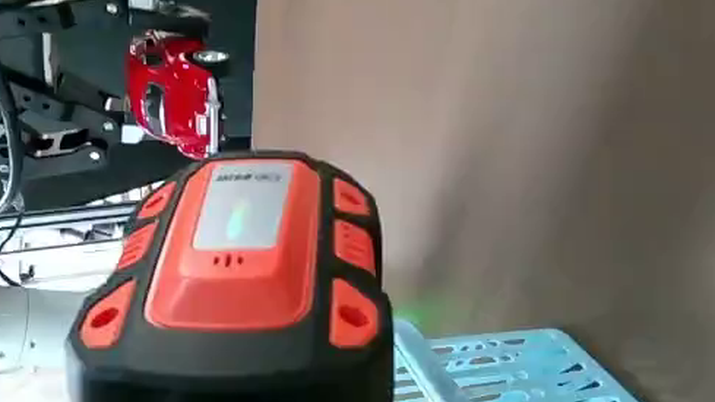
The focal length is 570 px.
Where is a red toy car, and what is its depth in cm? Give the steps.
Location: (173, 72)
Endpoints: (171, 143), (180, 35)
Span in pixels = sqrt((180 - 171)^2 + (143 - 35)^2) = 108 px
Actual span: about 4.3 cm
Depth = focal length * actual span / span in pixels = 570 * 4.3 / 108 = 22.7 cm
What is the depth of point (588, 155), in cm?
46.8
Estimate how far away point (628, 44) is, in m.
0.420
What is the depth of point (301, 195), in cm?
14.7
